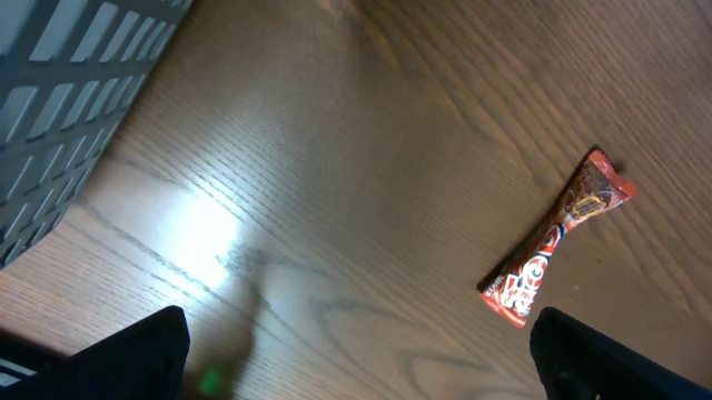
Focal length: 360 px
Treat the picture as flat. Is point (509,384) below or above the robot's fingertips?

below

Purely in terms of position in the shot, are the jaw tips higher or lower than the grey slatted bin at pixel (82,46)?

lower

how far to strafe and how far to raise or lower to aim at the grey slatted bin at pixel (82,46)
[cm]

left by 11.5 centimetres and up by 6.5 centimetres

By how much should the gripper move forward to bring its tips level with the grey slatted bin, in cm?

9.2 centimetres

